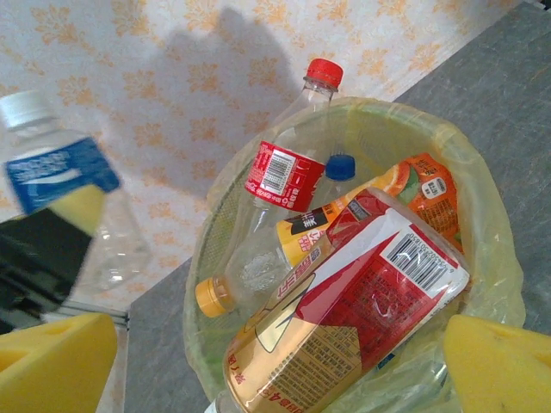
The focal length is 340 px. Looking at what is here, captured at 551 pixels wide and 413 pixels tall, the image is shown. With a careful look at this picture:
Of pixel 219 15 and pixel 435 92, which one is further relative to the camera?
pixel 435 92

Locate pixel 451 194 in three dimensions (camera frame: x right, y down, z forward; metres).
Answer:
(0.111, -0.006, 0.216)

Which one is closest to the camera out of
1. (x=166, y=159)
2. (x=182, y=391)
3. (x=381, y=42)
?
(x=381, y=42)

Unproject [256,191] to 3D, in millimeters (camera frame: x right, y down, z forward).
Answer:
(-19, -10, 285)

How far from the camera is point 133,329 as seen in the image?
2.907ft

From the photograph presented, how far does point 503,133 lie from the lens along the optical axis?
47.4 cm

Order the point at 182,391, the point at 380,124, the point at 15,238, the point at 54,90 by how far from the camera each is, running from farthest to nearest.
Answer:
1. the point at 182,391
2. the point at 54,90
3. the point at 380,124
4. the point at 15,238

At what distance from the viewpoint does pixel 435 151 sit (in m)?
0.221

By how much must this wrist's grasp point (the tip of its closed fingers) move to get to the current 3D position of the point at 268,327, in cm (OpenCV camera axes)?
(-0.6, 3.2, 9.0)

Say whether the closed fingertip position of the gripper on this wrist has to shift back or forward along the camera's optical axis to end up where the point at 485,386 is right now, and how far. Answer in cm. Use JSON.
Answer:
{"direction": "back", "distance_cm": 1.7}

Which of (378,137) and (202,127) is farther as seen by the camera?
(202,127)

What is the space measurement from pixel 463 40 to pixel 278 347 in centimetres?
61.8

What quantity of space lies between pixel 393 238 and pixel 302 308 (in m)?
0.059

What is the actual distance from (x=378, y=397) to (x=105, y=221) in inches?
9.02

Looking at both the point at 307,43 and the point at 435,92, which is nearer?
the point at 307,43

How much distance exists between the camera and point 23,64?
45.2 centimetres

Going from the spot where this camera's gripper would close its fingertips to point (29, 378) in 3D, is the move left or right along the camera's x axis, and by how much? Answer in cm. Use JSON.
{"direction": "left", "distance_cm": 4.7}

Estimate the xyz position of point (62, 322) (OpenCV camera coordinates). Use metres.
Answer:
(-0.054, 0.030, 0.083)

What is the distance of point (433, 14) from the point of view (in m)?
0.526

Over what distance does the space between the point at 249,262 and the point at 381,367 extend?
113 millimetres

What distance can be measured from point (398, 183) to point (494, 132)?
0.356 meters

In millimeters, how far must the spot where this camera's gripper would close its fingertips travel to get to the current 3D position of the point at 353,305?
80

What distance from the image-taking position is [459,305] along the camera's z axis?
172mm

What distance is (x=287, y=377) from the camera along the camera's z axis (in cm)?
17.3

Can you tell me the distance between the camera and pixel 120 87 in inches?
19.86

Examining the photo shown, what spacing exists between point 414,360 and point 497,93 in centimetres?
48.9

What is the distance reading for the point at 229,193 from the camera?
350 millimetres
